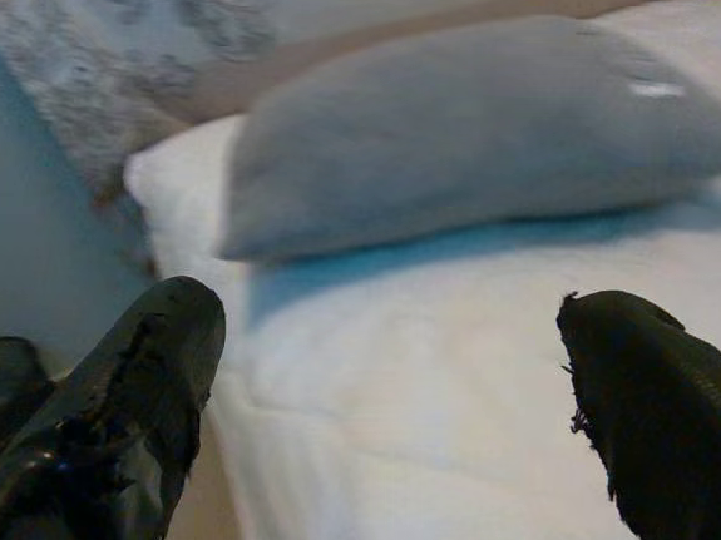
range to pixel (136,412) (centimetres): 6.5
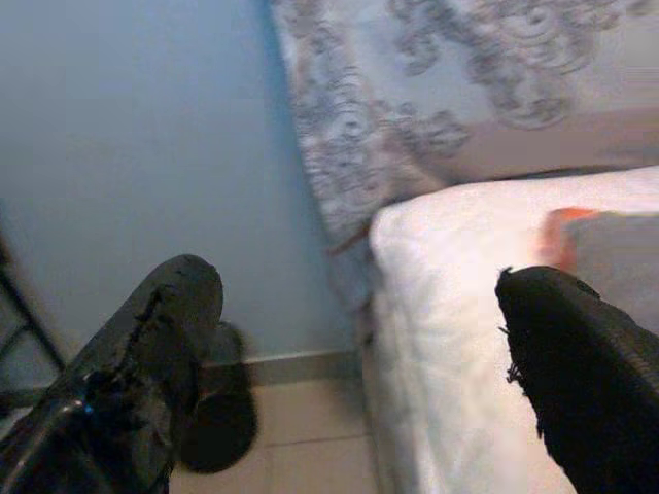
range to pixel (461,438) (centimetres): 30.9
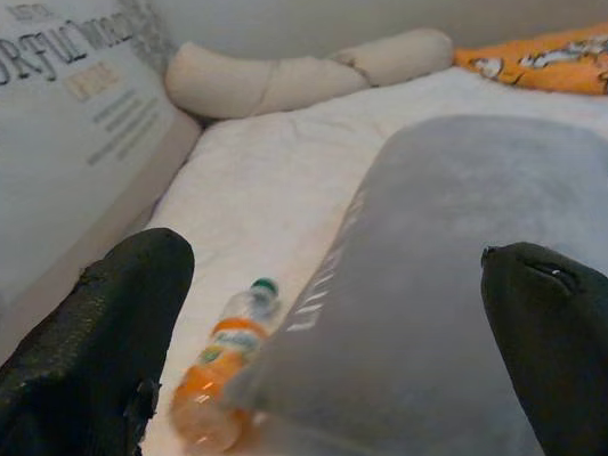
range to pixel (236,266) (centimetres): 58.9
